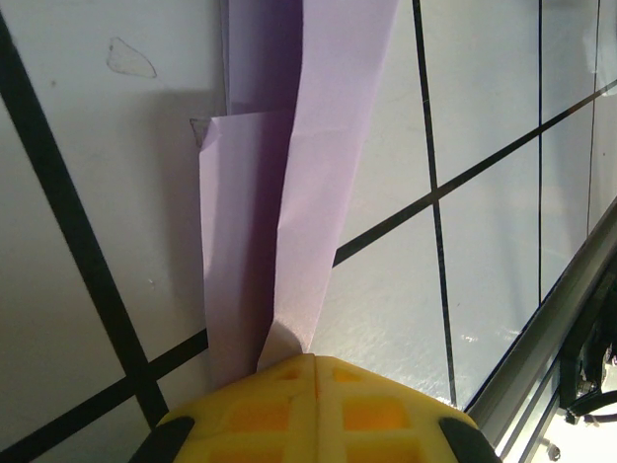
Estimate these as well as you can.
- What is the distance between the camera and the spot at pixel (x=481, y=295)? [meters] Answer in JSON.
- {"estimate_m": 0.164}
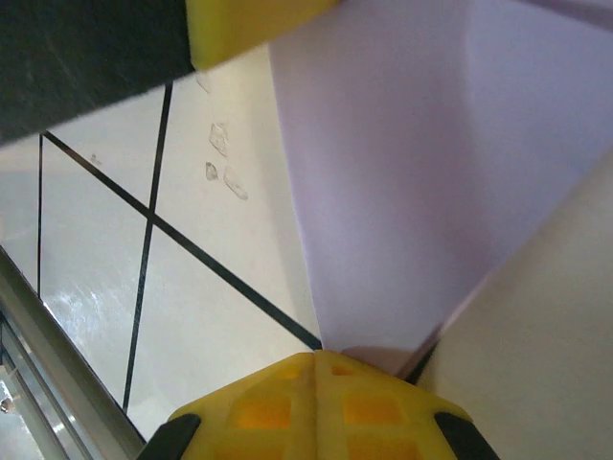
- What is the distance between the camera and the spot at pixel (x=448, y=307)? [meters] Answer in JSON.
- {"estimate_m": 0.074}
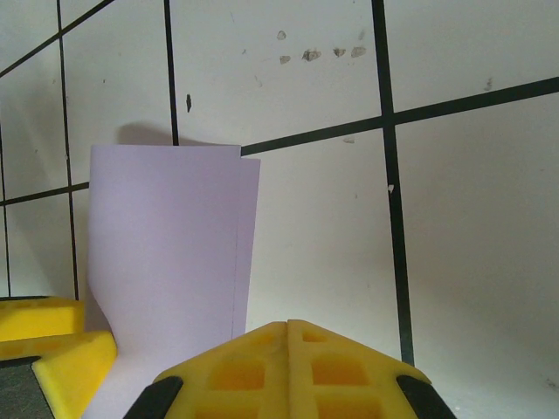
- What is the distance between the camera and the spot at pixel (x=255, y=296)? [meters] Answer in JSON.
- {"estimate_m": 0.142}
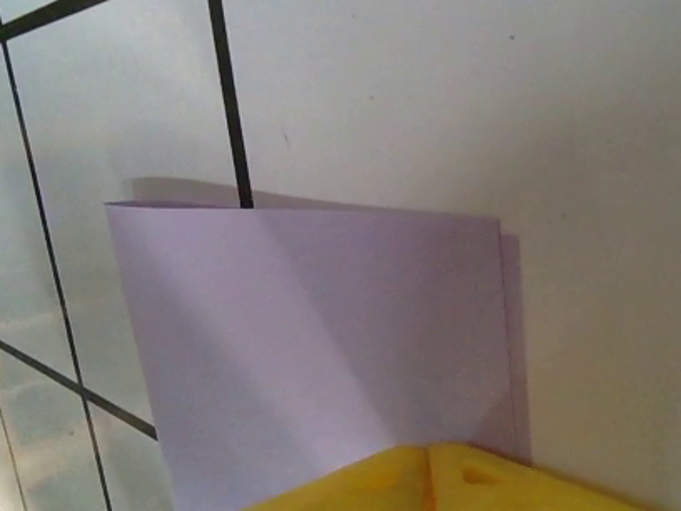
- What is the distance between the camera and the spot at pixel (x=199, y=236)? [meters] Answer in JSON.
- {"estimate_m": 0.122}
